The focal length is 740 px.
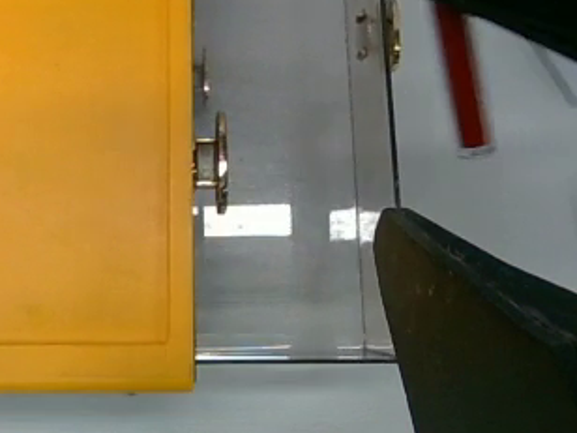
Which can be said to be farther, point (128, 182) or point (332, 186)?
point (332, 186)

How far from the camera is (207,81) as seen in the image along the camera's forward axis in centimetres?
47.8

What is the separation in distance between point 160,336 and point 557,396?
173mm

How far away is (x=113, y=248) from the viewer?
0.243m

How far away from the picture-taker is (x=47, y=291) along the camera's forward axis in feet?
0.784

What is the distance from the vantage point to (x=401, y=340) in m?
0.140

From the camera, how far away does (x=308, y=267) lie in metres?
0.484

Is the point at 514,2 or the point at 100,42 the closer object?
the point at 514,2

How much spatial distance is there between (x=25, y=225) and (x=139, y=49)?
7.4cm

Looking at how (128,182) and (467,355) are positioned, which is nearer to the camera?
(467,355)

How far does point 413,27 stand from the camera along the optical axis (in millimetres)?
516

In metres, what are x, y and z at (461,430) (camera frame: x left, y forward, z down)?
(-0.024, 0.113, 0.030)

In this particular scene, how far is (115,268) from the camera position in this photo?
243 millimetres

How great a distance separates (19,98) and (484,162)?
0.345 metres

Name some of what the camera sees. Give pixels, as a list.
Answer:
- open clear drawer [291, 49]

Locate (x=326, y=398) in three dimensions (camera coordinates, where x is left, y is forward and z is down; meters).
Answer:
(-0.022, 0.475, 0.111)

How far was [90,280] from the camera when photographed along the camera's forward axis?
24.1cm

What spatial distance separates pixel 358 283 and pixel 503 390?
1.276 ft
